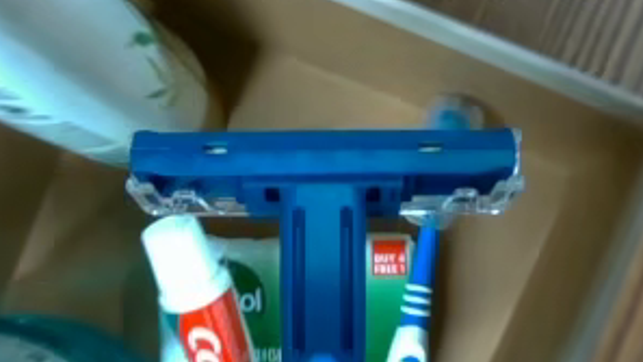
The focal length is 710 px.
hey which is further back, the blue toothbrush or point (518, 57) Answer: The blue toothbrush
